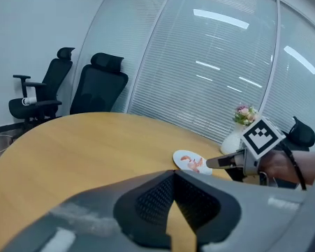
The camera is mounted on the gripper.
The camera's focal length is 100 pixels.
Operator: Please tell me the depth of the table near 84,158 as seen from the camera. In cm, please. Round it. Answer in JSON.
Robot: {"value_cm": 24}
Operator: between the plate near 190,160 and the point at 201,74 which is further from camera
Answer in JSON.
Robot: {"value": "point at 201,74"}
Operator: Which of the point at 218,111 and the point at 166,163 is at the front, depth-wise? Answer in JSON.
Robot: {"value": "point at 166,163"}
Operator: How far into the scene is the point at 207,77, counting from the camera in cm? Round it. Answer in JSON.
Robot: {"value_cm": 66}
